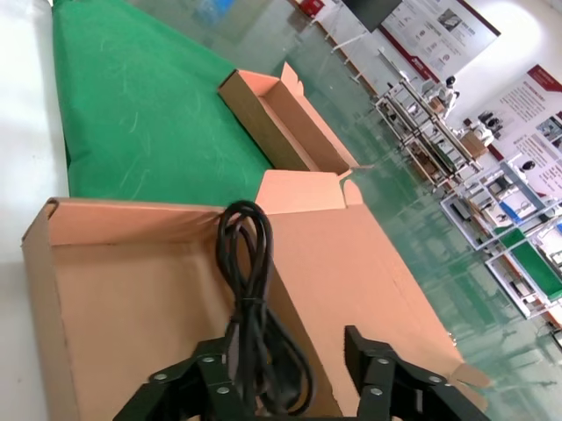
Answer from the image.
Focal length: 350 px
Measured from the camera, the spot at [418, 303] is 44 centimeters away.
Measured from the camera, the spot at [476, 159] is 490 centimeters away.
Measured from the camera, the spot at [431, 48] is 606 centimeters away.
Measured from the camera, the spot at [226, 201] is 42 centimeters away.
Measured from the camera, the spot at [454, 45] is 585 centimeters away.
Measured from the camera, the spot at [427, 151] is 530 centimeters away.
